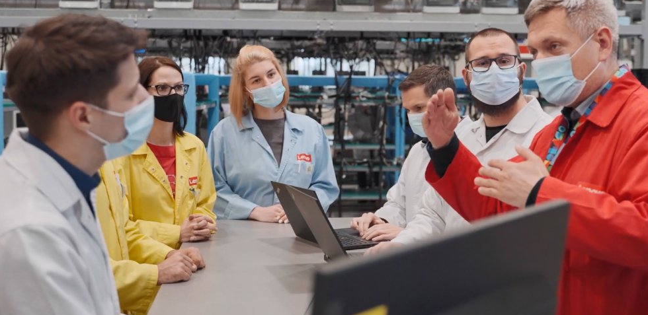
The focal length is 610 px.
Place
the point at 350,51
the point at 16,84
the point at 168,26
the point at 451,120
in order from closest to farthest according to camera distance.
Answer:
the point at 16,84 → the point at 451,120 → the point at 168,26 → the point at 350,51

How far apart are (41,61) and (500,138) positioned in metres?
1.59

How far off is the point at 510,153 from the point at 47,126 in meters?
1.54

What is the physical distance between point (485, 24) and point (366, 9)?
1025 mm

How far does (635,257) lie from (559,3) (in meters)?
0.60

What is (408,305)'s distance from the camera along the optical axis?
577 mm

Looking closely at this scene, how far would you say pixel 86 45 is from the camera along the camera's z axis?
1.09 m

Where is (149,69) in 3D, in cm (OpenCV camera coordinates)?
(-70, -36, 246)

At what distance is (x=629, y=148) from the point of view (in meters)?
1.24

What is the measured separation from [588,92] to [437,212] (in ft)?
2.67

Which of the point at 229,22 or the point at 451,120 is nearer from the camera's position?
the point at 451,120

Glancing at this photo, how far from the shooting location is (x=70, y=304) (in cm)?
103

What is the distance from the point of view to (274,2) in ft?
17.1

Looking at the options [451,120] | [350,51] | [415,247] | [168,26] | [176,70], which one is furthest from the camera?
[350,51]

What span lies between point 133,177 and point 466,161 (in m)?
1.36

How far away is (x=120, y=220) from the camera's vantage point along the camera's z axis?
1919mm

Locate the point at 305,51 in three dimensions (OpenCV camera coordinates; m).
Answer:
(-0.21, -1.17, 6.64)

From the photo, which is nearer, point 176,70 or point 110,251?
point 110,251

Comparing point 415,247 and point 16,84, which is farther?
point 16,84

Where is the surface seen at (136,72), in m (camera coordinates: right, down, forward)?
(-0.38, -0.17, 1.23)

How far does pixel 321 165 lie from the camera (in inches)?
117

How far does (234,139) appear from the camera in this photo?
287 cm

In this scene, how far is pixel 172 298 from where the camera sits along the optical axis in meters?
1.68
